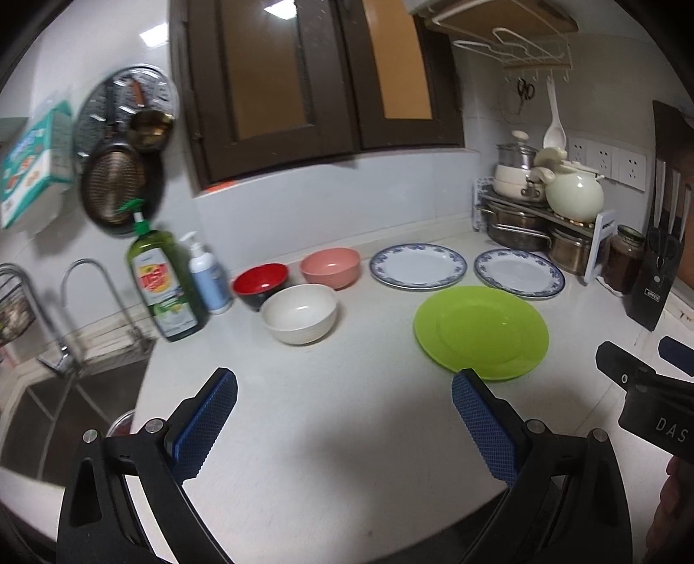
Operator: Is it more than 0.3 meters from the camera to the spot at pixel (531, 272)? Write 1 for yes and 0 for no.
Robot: 1
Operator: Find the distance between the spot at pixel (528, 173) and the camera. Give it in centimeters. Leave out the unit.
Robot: 48.9
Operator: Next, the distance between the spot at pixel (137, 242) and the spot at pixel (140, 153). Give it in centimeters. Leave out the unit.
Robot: 17.6
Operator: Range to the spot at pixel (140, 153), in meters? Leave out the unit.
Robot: 0.342
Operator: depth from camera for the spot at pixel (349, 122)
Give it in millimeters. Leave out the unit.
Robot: 459
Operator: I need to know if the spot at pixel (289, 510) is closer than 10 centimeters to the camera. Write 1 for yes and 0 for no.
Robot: 0
